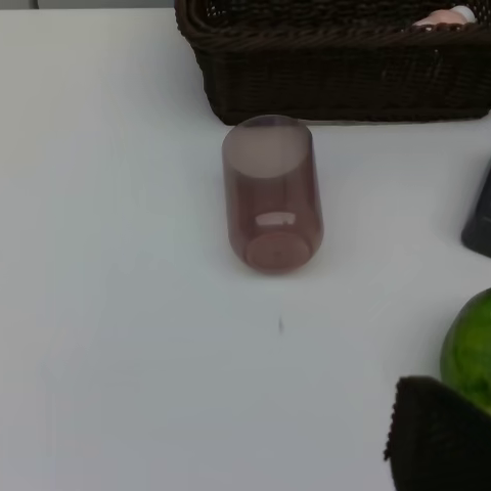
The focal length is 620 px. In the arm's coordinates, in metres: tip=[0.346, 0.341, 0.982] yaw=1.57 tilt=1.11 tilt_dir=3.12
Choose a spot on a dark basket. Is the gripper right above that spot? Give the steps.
Dark basket: pixel (320, 82)
Going straight down, the gripper lands: below the image
Error right in the image: about 0.117 m
Error up in the image: about 0.337 m
Image right, in the arm's axes = (cos(yaw), sin(yaw)) = (cos(1.57), sin(1.57)) = (0.001, 1.000)
Image up, in the arm's axes = (-sin(yaw), cos(yaw)) = (-1.000, 0.001)
Move = error right * image right + error up * image up = 0.117 * (0.001, 1.000) + 0.337 * (-1.000, 0.001) = (-0.337, 0.117) m
Goal = tip + move = (0.346, 0.341) + (-0.337, 0.117) = (0.009, 0.458) m
Distance to move = sqrt((-0.337)^2 + 0.117^2) = 0.357 m
Lined up (within 0.02 m)? 0.357 >= 0.02, so no
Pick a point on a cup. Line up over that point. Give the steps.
Cup: pixel (272, 194)
Going straight down, the gripper lands: below the image
Error right in the image: about 0.070 m
Error up in the image: about 0.226 m
Image right, in the arm's axes = (cos(yaw), sin(yaw)) = (cos(1.57), sin(1.57)) = (0.001, 1.000)
Image up, in the arm's axes = (-sin(yaw), cos(yaw)) = (-1.000, 0.001)
Move = error right * image right + error up * image up = 0.070 * (0.001, 1.000) + 0.226 * (-1.000, 0.001) = (-0.226, 0.070) m
Goal = tip + move = (0.346, 0.341) + (-0.226, 0.070) = (0.120, 0.411) m
Distance to move = sqrt((-0.226)^2 + 0.070^2) = 0.237 m
Lined up before the move (within 0.02 m)? 0.237 >= 0.02, so no
